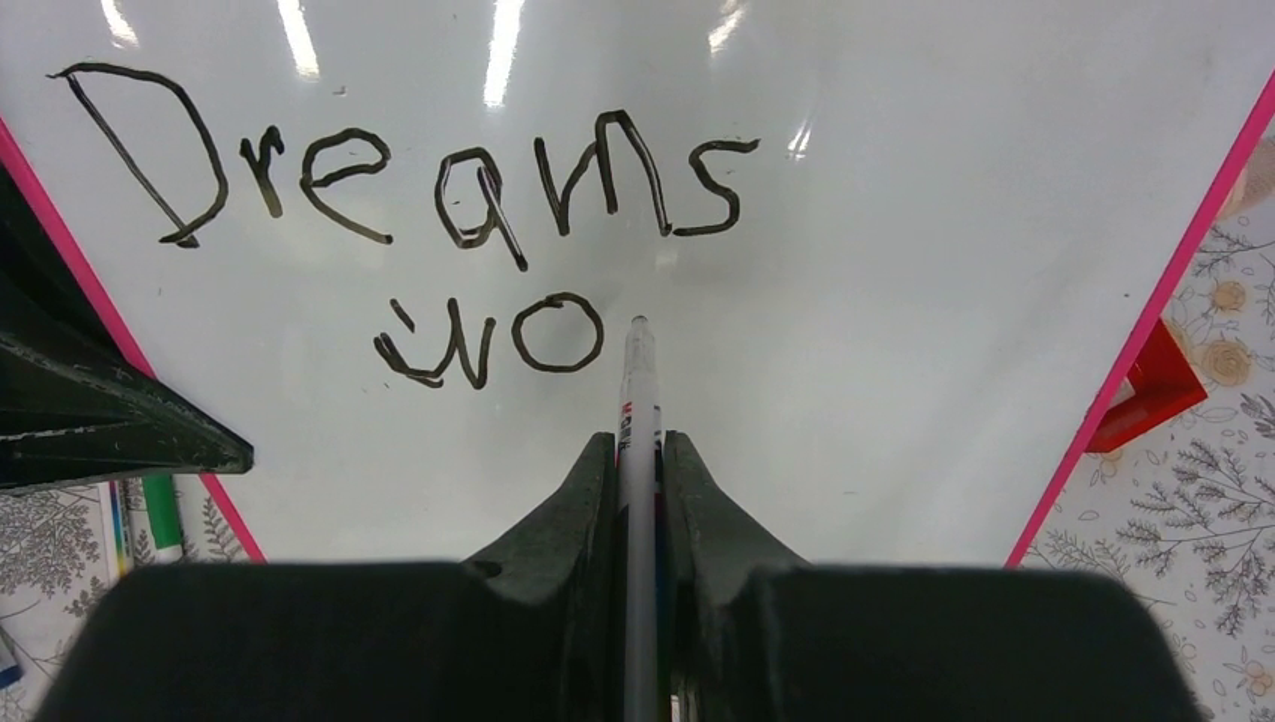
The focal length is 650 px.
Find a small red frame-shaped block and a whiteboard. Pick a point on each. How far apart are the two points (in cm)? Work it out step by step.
Small red frame-shaped block: pixel (1170, 391), depth ≈ 34.3 cm
Whiteboard: pixel (892, 324), depth ≈ 21.9 cm
Offset in the image plane ≈ 19.9 cm
Depth offset = 34.3 - 21.9 = 12.4 cm
Distance = √(offset in the image plane² + depth offset²) = √(19.9² + 12.4²) = 23.4 cm
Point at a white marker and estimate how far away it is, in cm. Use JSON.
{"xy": [639, 417], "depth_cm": 14.7}
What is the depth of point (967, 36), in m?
0.167
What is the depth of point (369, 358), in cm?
22.2
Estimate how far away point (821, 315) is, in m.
0.216
